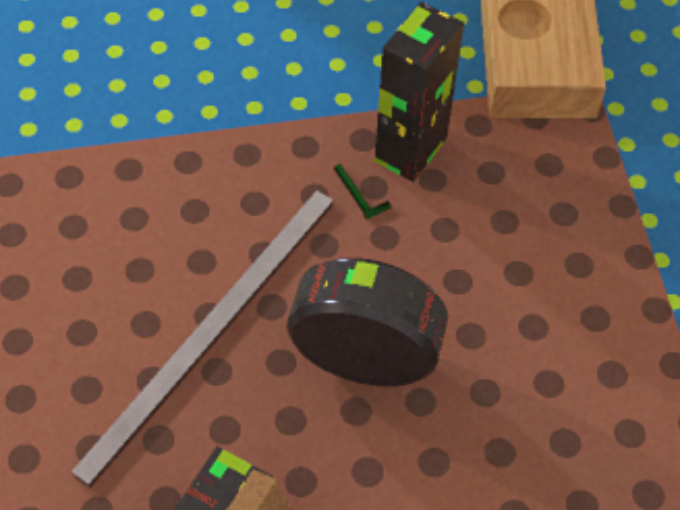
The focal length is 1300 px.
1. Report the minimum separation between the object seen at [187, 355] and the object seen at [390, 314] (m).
0.040 metres
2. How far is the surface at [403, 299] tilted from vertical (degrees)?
64 degrees
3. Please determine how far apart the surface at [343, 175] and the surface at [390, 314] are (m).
0.164 metres
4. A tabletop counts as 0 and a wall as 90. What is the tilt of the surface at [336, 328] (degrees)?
90 degrees
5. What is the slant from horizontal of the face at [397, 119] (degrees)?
90 degrees
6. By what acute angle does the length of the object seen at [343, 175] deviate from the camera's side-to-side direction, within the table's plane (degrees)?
61 degrees
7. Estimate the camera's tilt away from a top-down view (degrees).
32 degrees
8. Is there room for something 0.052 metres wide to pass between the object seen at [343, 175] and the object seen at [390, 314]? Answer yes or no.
yes
